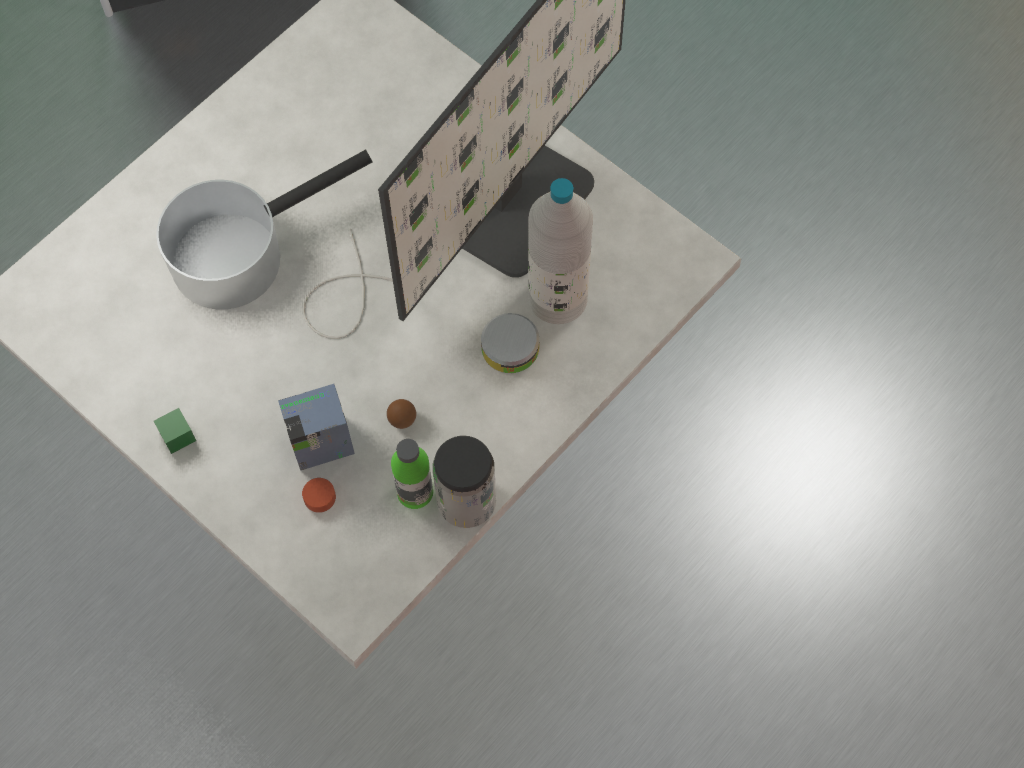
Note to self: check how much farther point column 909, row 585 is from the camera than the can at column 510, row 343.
About 0.84 m
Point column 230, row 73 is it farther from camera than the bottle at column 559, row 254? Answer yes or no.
Yes
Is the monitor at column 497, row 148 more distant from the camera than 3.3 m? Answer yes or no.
No
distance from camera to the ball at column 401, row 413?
About 2.31 m
